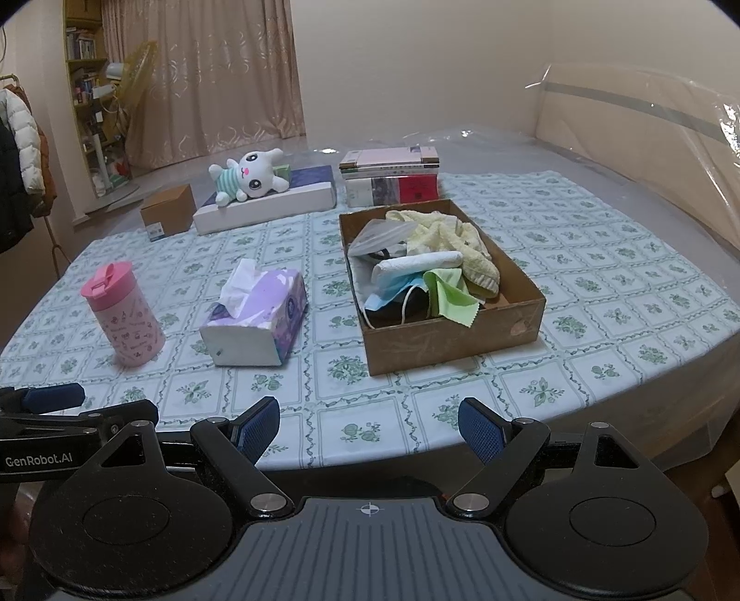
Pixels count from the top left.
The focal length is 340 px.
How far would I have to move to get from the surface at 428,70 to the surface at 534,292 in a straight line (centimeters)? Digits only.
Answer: 147.8
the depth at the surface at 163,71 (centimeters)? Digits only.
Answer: 160.6
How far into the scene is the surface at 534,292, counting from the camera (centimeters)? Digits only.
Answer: 37.7
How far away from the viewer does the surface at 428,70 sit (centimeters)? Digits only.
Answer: 131.3
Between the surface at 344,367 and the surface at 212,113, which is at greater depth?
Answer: surface at 212,113
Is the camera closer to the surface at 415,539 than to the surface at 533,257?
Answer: Yes
